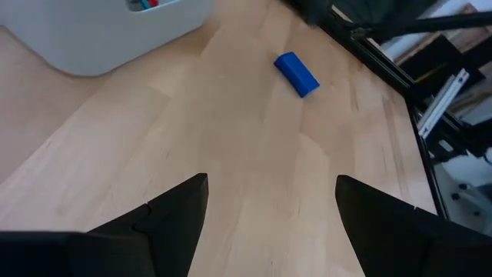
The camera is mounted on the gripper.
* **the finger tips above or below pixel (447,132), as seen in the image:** below
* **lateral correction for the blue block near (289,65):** 4.4 centimetres to the right
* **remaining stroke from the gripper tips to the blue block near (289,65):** 24.9 centimetres
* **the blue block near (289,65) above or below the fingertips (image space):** above
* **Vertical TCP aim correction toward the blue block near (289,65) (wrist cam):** up
